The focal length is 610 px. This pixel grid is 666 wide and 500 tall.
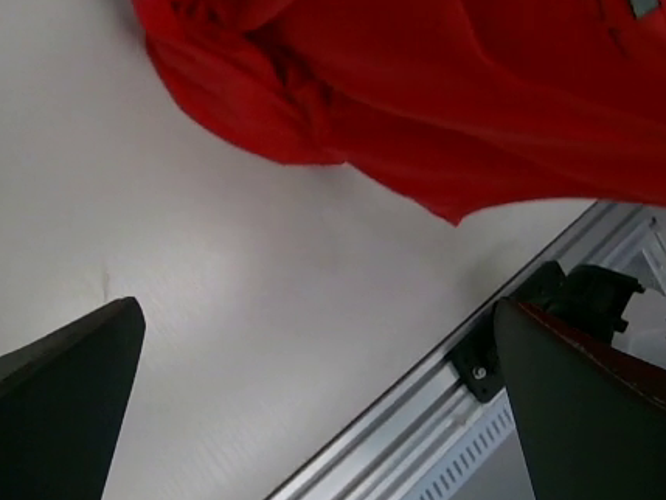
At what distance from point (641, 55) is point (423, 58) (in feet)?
0.433

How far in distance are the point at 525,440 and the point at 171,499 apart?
17.74 inches

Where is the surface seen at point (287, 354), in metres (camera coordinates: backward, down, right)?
(-0.578, 0.099, -0.043)

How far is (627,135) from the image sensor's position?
1.074 feet

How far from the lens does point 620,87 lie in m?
0.339

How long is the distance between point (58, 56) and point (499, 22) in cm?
37.7

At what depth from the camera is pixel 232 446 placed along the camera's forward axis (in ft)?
1.774

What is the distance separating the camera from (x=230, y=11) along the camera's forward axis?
1.703 ft

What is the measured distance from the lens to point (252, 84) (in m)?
0.525

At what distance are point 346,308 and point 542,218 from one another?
0.305 metres

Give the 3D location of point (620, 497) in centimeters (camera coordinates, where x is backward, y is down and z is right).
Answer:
(-8.9, 3.6, 4.2)

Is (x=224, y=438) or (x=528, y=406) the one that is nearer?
(x=528, y=406)

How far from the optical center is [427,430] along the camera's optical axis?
0.635 meters

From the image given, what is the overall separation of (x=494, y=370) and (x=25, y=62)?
1.805 feet

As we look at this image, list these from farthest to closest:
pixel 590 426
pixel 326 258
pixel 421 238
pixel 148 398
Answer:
pixel 421 238 > pixel 326 258 > pixel 148 398 > pixel 590 426

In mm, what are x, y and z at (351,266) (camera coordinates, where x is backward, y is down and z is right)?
(-625, 16, 19)

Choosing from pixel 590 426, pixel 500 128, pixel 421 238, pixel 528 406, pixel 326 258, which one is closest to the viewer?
pixel 590 426

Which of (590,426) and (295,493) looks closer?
(590,426)

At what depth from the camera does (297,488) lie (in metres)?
0.561

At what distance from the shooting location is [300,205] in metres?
0.609

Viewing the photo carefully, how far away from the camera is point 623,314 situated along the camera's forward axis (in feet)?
1.865

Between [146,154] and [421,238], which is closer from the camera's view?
[146,154]

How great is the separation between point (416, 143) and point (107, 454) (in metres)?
0.376
